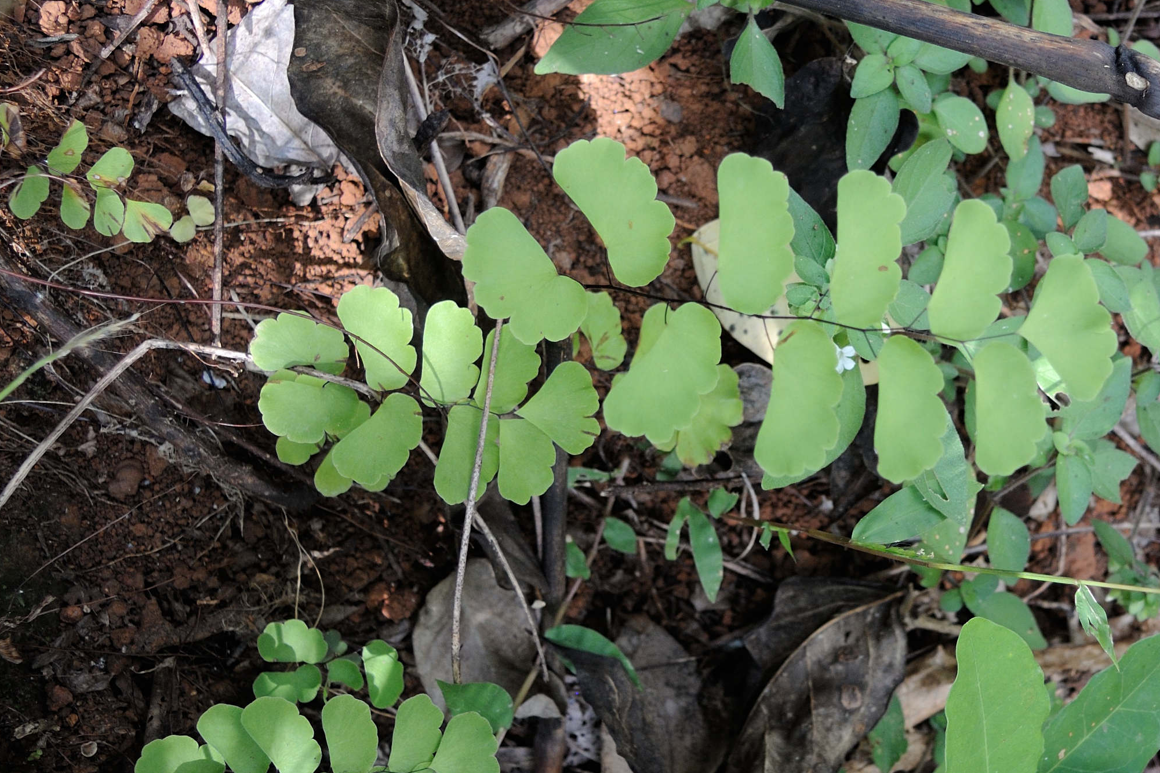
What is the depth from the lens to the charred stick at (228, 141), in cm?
47.0
